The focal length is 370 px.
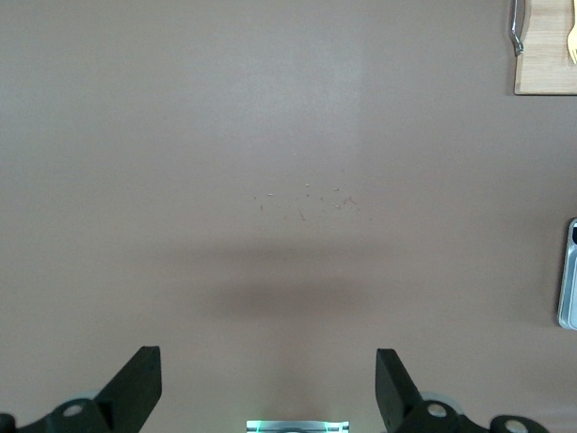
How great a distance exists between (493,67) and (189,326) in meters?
0.674

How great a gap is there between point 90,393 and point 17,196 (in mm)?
377

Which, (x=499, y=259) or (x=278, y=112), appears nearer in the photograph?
(x=278, y=112)

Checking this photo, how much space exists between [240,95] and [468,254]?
473 mm

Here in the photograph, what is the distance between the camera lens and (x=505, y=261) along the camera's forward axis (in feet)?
2.082

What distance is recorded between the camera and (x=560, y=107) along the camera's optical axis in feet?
1.929

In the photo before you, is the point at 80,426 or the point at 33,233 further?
the point at 33,233

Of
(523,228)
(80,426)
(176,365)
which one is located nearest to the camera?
(80,426)

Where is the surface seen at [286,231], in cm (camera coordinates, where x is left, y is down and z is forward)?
(0.3, 2.5, 62.6)

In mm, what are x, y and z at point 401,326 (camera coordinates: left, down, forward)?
(-205, 199, 657)

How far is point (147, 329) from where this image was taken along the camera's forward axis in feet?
2.161

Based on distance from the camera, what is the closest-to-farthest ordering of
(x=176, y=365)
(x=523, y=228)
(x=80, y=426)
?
(x=80, y=426)
(x=523, y=228)
(x=176, y=365)

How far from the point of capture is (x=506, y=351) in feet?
2.184

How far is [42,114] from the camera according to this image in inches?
23.28

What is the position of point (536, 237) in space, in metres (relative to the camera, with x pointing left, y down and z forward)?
(-0.435, 0.037, 0.627)

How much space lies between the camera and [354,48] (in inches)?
22.54

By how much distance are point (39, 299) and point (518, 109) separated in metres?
0.884

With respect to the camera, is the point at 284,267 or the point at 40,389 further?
the point at 40,389

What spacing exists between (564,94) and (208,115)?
1.893 ft

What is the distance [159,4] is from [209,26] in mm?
82

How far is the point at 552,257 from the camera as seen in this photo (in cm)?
63.3

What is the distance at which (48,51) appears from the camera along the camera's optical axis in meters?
0.574

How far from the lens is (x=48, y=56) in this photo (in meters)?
0.575
